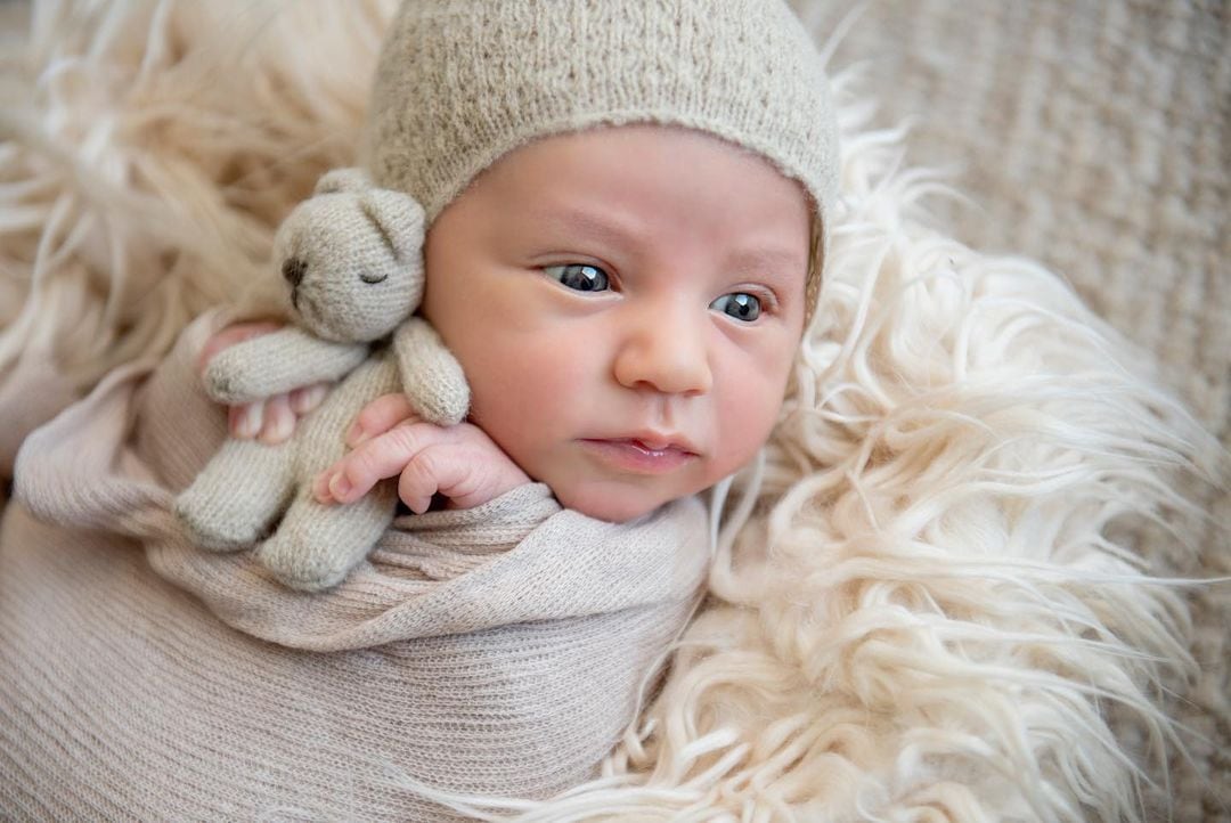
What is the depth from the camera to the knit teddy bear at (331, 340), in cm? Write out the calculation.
Edge pixels: (403, 192), (217, 552)
Physical size parallel to the image plane ≈ 9.3 cm
Size in the image = √((403 − 217)² + (552 − 192)²) = 405 px
Focal length ≈ 1770 px
Depth = focal length × physical size ÷ size in the image = 1770 × 9.3 ÷ 405 = 40.6 cm
